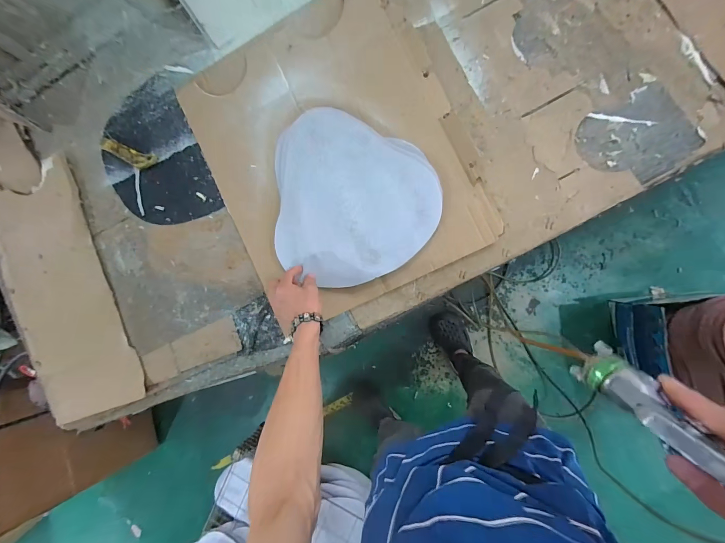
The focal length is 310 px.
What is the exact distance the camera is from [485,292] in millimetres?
1298

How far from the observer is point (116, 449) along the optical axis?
4.237ft

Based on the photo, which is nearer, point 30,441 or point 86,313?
point 86,313

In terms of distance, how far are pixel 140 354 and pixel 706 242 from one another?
6.246 ft

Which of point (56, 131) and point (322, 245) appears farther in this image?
point (56, 131)

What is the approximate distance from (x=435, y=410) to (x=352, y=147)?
1140mm

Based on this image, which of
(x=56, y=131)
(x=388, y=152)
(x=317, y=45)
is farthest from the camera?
(x=56, y=131)

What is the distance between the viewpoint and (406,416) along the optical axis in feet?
4.333

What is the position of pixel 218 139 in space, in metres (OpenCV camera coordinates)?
(-0.322, -0.295, 0.696)

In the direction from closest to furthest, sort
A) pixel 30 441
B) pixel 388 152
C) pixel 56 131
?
pixel 388 152
pixel 56 131
pixel 30 441

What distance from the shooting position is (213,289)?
69.9 cm

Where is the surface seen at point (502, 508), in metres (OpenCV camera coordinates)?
(0.147, 0.248, 0.325)

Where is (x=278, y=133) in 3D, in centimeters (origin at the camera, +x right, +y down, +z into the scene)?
(-18.3, -30.0, 67.7)

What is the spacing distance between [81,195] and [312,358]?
705 millimetres

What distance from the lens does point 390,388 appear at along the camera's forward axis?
4.440 ft

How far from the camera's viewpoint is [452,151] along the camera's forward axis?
24.08 inches

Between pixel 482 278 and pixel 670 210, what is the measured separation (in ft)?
2.456

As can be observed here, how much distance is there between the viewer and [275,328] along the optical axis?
2.276 ft

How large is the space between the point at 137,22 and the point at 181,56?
0.132m

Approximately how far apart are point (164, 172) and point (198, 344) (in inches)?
15.81

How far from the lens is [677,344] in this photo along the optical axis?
910 mm

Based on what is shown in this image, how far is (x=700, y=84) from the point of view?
1.959ft

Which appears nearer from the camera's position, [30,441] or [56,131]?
[56,131]
